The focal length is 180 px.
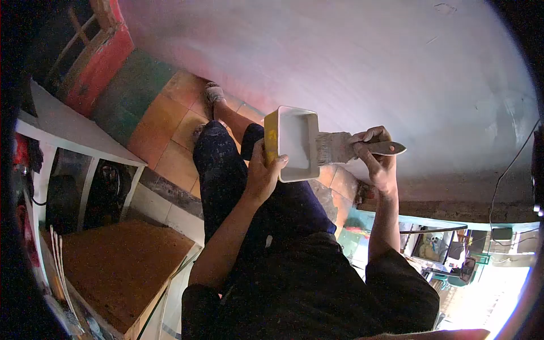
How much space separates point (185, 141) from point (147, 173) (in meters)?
0.292

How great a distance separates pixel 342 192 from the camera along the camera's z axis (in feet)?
3.768

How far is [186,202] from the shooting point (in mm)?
839

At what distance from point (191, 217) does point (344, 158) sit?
0.844m

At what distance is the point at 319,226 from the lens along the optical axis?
17.89 inches

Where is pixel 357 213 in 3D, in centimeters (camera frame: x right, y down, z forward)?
(57.8, 32.1, 116.9)

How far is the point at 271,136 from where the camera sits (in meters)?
0.362

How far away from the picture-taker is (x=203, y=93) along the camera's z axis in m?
0.855

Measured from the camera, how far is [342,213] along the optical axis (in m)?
1.126

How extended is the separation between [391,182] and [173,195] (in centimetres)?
95.3

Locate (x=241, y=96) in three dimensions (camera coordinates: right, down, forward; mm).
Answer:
(-209, -415, 908)

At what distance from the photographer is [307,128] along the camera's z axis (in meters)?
0.408

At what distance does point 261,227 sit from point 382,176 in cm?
30.7

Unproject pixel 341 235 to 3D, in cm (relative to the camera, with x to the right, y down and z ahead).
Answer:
(45.5, 47.9, 115.7)

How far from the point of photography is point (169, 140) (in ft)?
2.623

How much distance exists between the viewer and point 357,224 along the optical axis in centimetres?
115.6
